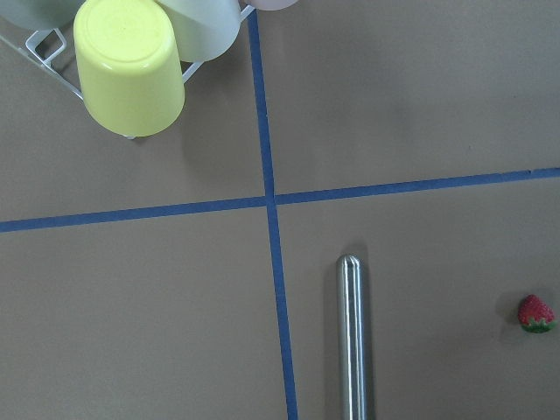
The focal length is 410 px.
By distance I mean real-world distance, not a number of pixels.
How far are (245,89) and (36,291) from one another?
0.278 meters

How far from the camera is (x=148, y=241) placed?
391 mm

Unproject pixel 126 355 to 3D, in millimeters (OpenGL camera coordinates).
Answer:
(-147, -136, -387)

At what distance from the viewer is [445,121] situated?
408 mm

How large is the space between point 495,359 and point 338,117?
11.29 inches

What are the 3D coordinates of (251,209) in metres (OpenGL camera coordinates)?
(-0.028, 0.003, -0.396)

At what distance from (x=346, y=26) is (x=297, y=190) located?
17.1 centimetres

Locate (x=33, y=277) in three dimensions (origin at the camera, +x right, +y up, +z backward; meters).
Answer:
(-0.234, -0.062, -0.385)

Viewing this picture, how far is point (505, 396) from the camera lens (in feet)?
1.324

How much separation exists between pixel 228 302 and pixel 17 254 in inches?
8.09

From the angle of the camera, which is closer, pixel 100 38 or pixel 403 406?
pixel 100 38

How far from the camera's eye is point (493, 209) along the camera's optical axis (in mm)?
408

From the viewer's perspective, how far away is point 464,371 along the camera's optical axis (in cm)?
40.2

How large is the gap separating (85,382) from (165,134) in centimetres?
24.9

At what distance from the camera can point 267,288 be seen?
0.395 m

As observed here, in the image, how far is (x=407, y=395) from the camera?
399mm

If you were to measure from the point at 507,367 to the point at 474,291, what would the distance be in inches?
3.26

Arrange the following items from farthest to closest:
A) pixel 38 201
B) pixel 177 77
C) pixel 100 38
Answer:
pixel 38 201 > pixel 177 77 > pixel 100 38

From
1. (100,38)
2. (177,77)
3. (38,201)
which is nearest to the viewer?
(100,38)

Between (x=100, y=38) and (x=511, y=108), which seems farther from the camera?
(x=511, y=108)

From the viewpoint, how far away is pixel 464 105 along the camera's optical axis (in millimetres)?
409

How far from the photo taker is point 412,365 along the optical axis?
400mm
